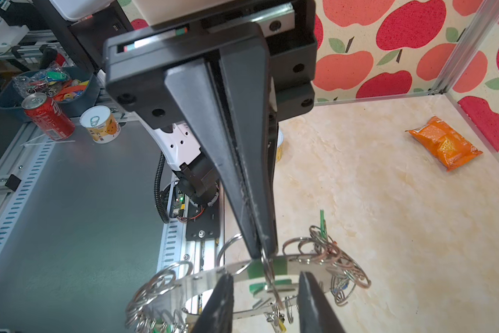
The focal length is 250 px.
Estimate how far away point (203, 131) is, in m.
0.099
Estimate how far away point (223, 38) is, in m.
0.104
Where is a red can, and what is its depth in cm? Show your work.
Position in the image: (44, 112)
Edges: (37, 125), (58, 107)
Apparent size = √((58 − 37)² + (125 − 107)²) = 28 px
Actual size ≈ 6.7 cm
Distance from the camera = focal length × actual size / apparent size = 250 × 6.7 / 28 = 59.8 cm
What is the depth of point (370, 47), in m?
0.705
